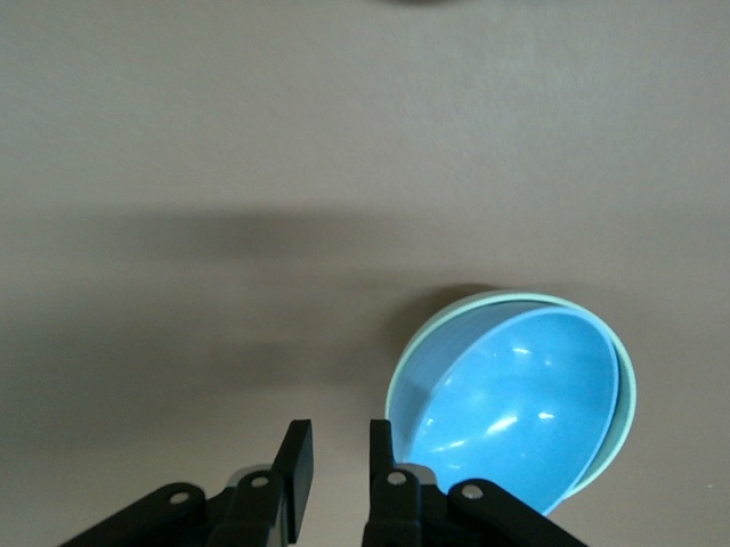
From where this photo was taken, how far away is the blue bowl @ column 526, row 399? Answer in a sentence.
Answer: Measured from the camera, the blue bowl @ column 526, row 399 is 10.4 inches away.
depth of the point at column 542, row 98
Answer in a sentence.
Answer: The point at column 542, row 98 appears at a camera distance of 9.6 inches.
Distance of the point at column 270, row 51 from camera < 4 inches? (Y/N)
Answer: N.
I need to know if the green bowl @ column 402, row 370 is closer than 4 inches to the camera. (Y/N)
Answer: N.
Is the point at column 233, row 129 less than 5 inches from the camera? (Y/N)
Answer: N.
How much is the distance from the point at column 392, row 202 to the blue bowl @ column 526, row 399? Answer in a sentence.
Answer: Taking depth into account, the point at column 392, row 202 and the blue bowl @ column 526, row 399 are 5.6 inches apart.
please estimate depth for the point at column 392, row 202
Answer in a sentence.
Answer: Along the camera's viewing axis, the point at column 392, row 202 is 10.2 inches out.
